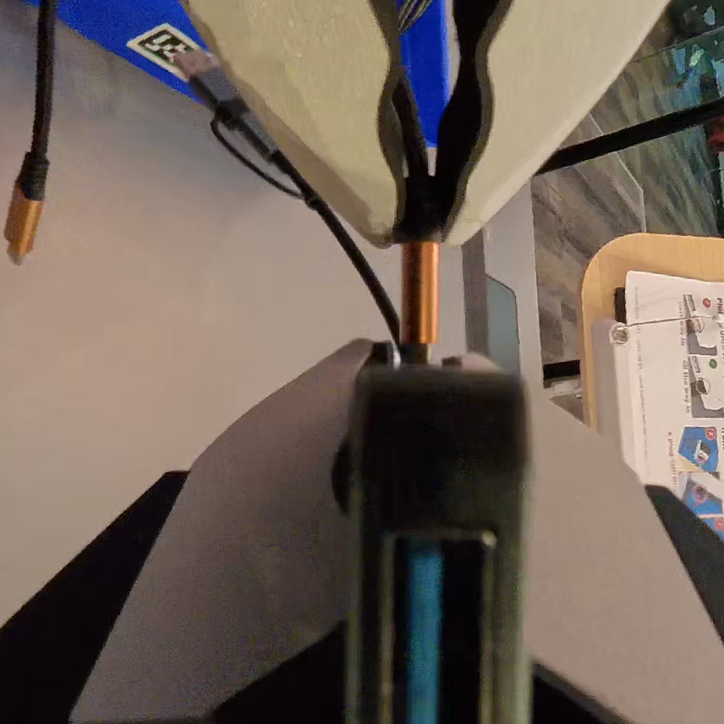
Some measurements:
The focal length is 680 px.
<question>the depth at the surface at (x=114, y=506), in cm? Roughly is fine. Digits only.</question>
<answer>32</answer>
<question>the depth at the dark hub @ (x=436, y=611), in cm? Roughly is fine. Digits only.</question>
<answer>5</answer>
<question>the depth at the surface at (x=484, y=335), in cm? Roughly is fine. Digits only.</question>
<answer>66</answer>
<question>the depth at the surface at (x=337, y=49), in cm? Roughly is fine. Digits only.</question>
<answer>9</answer>
<question>the depth at the surface at (x=63, y=373), in cm? Roughly is fine. Digits only.</question>
<answer>31</answer>
<question>the depth at the surface at (x=407, y=481), in cm? Roughly is fine. Digits only.</question>
<answer>5</answer>
<question>What's the range from the camera to the surface at (x=309, y=550), in cm? Roughly is fine. Digits only.</question>
<answer>8</answer>
